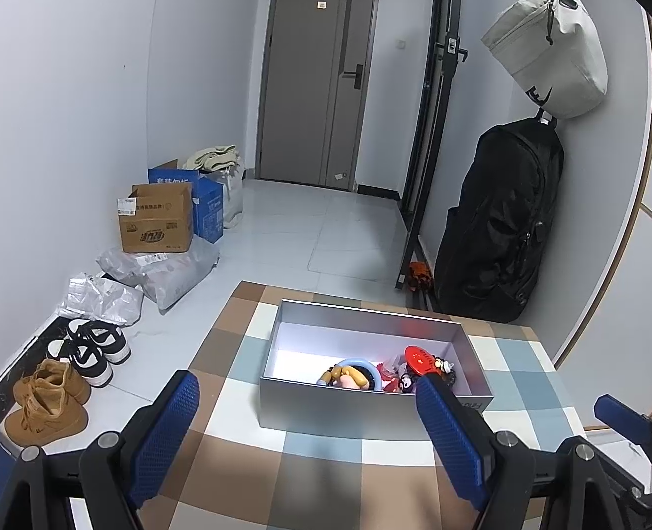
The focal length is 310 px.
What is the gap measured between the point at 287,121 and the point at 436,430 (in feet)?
8.457

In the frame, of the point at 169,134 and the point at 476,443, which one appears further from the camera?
the point at 169,134

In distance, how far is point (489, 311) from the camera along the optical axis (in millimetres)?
541

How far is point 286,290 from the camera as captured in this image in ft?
1.304

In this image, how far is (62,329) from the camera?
2.212ft

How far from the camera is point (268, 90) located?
220.4 cm

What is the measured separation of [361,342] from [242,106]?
235.5cm

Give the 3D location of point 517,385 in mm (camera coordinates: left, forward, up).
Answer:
(-226, 288, -133)

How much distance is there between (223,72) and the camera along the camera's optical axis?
163.9cm

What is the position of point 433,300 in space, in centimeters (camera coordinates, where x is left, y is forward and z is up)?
(-42.2, 114.9, -13.4)

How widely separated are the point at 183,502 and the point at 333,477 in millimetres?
110

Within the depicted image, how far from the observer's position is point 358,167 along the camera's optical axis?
2452mm

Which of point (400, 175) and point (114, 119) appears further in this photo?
point (400, 175)

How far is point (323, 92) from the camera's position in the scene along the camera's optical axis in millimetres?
2183

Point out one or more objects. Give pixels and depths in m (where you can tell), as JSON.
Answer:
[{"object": "black backpack", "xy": [501, 225], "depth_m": 0.488}, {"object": "blue ring", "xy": [357, 366]}, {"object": "closed door", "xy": [312, 85], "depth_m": 2.165}, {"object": "checked table", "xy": [307, 480], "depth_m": 0.182}, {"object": "open grey box", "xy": [372, 407], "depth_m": 0.200}]

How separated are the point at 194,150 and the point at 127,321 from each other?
1.096 m

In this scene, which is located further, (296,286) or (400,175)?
(400,175)

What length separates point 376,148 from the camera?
7.744ft
